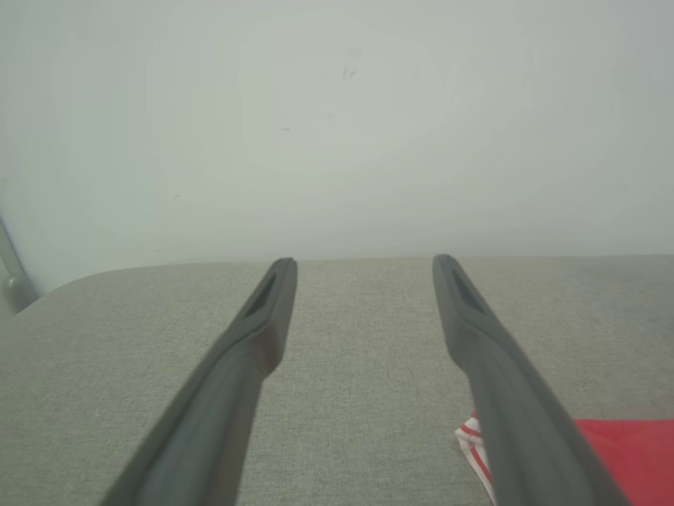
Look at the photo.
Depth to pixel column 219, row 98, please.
around 595 mm
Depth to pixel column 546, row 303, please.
around 370 mm
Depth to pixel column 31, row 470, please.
around 245 mm
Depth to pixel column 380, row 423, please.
around 256 mm
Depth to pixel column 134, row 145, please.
around 639 mm
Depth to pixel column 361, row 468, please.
around 228 mm
